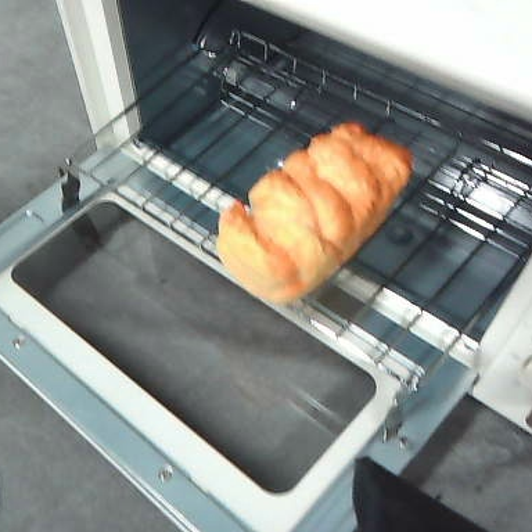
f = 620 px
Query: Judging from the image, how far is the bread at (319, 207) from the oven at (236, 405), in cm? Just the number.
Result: 13.3
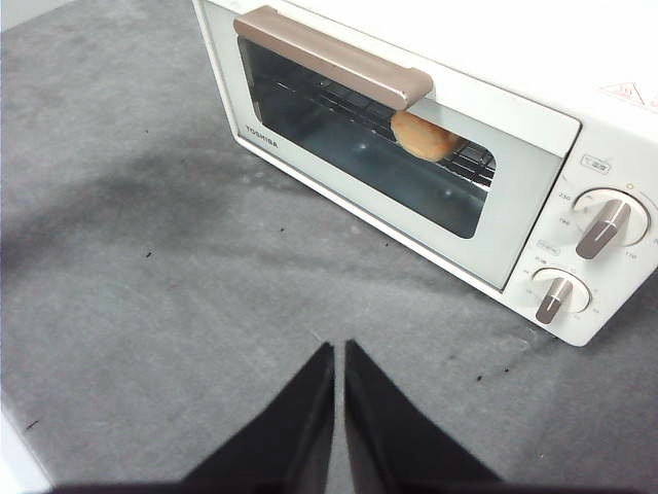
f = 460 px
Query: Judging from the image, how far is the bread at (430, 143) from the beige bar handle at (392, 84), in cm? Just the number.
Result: 9.3
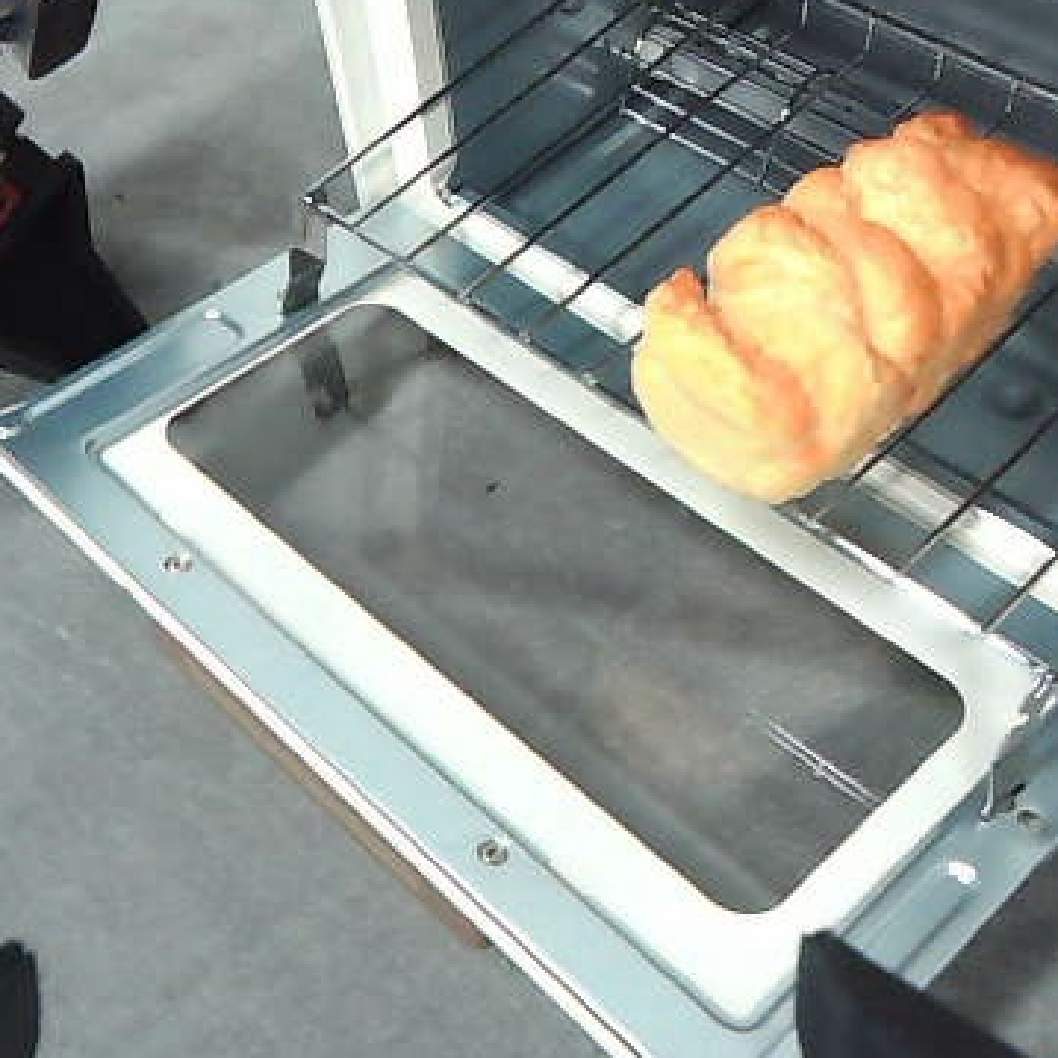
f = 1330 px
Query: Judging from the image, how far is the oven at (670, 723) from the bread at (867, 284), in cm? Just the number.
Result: 13.2
